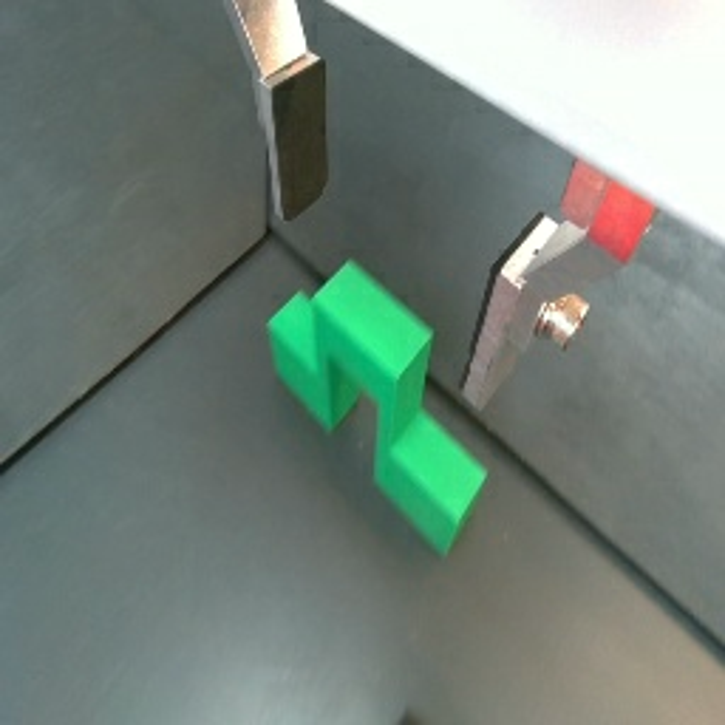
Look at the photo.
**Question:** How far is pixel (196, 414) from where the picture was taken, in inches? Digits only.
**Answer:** 12.9

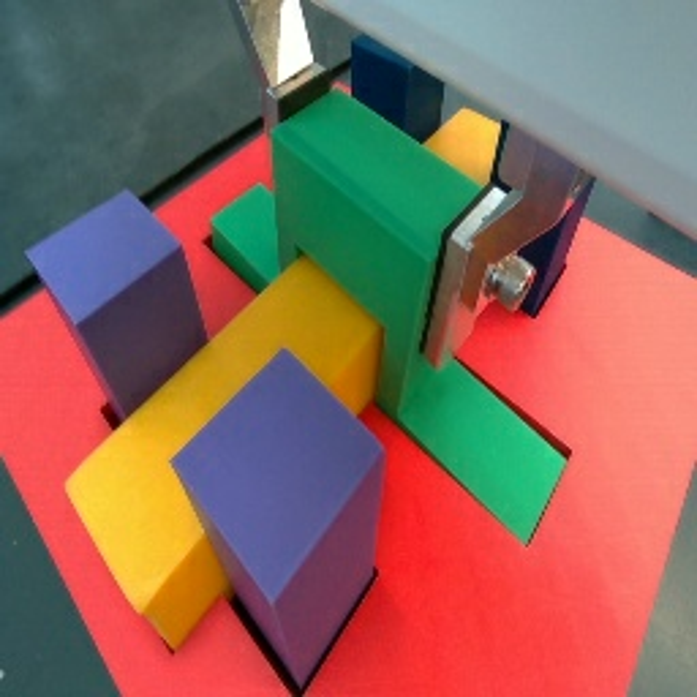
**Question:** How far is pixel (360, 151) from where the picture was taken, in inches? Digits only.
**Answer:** 5.0

